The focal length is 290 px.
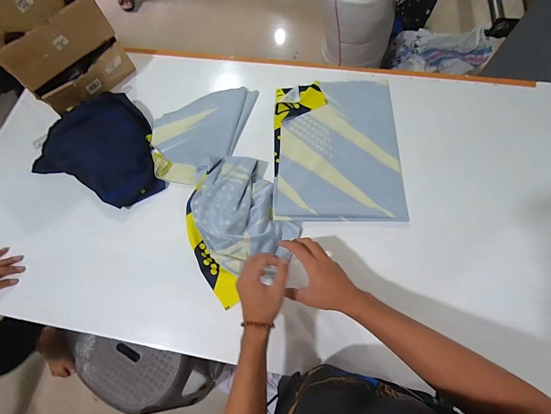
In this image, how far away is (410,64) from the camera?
1.42 m

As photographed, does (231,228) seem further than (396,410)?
Yes

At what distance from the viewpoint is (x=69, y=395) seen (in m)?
1.22

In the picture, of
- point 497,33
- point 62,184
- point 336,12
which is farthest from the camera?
point 497,33

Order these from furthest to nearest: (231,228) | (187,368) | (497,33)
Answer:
(497,33) → (187,368) → (231,228)

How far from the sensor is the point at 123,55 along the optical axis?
0.79 m

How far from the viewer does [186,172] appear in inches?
27.59

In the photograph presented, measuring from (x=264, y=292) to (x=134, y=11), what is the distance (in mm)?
2532

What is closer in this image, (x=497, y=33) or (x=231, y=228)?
(x=231, y=228)

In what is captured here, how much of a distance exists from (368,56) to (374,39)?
0.254ft

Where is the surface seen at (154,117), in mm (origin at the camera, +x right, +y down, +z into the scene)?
(-330, -245, 781)

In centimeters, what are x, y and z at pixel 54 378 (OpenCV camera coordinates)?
(-97.0, 75.2, 125.2)

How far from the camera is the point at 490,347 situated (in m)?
0.62

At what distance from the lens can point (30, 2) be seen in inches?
23.04

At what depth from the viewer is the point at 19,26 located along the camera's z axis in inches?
23.22

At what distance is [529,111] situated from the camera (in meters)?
0.76

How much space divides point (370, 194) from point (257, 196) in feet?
0.86

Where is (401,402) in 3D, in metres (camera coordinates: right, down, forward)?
(0.160, 0.247, 0.361)

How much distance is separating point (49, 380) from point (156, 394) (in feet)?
2.59

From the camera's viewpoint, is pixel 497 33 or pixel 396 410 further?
pixel 497 33

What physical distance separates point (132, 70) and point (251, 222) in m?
0.60

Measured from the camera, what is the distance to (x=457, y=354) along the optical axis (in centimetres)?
38.2

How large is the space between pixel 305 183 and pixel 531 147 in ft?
1.97
